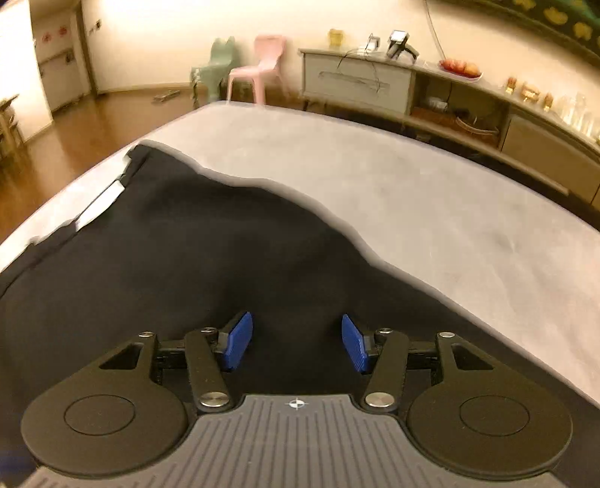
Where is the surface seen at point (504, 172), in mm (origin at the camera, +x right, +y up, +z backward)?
(1051, 418, -1112)

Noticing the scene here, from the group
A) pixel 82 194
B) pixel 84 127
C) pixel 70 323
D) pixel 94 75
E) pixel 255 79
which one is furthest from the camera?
pixel 94 75

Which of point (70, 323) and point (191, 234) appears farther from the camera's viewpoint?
point (191, 234)

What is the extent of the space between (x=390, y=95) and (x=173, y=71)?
2.286 meters

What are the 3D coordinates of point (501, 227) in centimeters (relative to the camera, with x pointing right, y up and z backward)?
(19.8, 2.5, -22.2)

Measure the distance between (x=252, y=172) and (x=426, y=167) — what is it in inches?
7.38

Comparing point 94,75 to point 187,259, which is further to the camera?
point 94,75

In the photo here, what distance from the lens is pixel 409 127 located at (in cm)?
135.3

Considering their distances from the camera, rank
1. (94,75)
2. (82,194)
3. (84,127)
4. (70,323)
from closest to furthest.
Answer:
(70,323) < (82,194) < (84,127) < (94,75)

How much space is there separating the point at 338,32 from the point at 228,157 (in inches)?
64.25

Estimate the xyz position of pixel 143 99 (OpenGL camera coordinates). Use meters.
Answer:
(-1.675, 1.659, -2.340)

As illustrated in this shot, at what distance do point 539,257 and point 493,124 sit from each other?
52.56 inches

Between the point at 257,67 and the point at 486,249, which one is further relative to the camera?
the point at 257,67

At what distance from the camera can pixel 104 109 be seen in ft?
7.757

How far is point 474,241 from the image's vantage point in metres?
0.212

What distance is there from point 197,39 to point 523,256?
2728 millimetres

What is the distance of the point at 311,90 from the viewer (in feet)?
4.548

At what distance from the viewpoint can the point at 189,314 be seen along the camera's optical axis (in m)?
0.139

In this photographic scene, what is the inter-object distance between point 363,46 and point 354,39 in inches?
5.21

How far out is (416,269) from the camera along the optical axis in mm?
196

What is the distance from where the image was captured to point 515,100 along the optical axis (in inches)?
33.30

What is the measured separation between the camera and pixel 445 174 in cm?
26.9

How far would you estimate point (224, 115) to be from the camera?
41.4 cm
